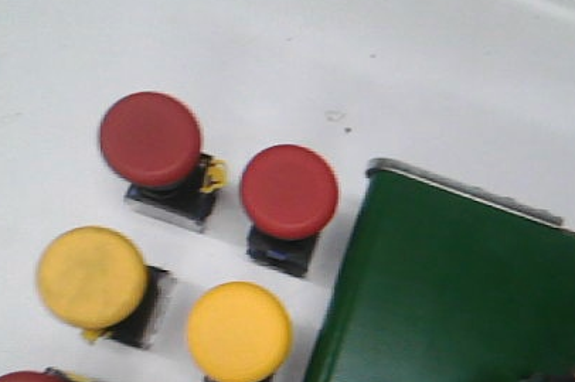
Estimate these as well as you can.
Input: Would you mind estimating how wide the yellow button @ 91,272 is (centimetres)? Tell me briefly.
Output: roughly 3.8 cm
